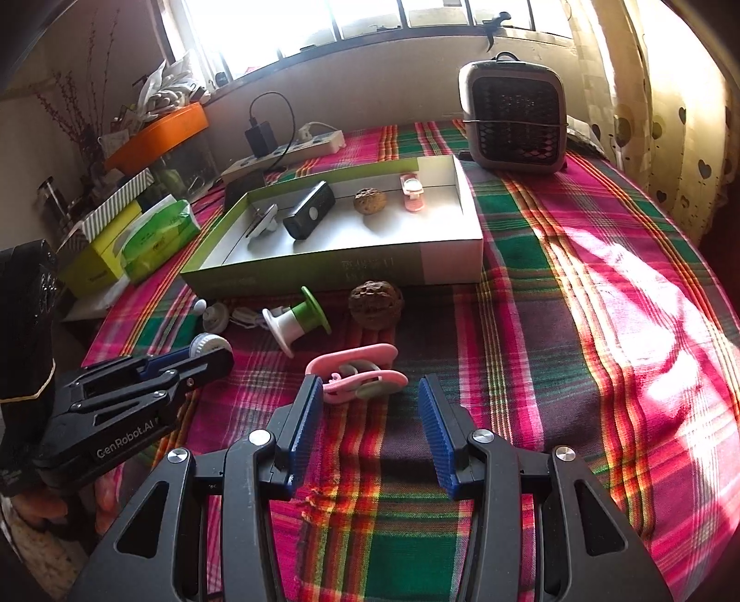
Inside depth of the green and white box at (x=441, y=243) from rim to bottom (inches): 1.4
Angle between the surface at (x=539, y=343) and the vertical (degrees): 90
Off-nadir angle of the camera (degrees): 44
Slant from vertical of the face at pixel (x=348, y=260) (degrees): 1
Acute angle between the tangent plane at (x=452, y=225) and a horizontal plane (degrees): 2
